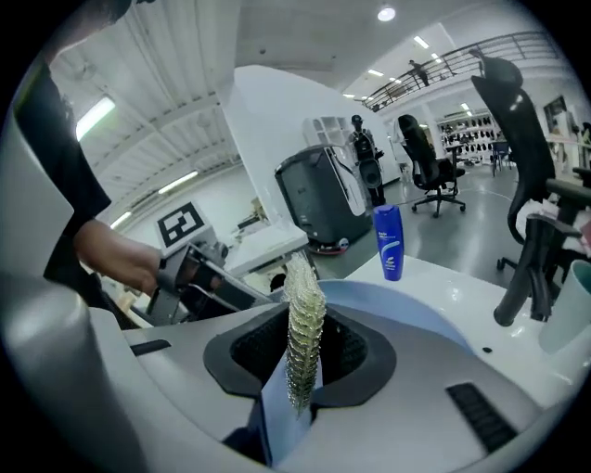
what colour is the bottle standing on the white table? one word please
blue
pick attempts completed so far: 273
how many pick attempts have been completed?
273 pick attempts
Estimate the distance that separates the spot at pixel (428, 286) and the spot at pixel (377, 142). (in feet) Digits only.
13.1
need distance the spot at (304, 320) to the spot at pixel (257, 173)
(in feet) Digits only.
5.4
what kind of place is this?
it looks like a bright, open office or lab with desks and office chairs.
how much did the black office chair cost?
can't tell from the photo
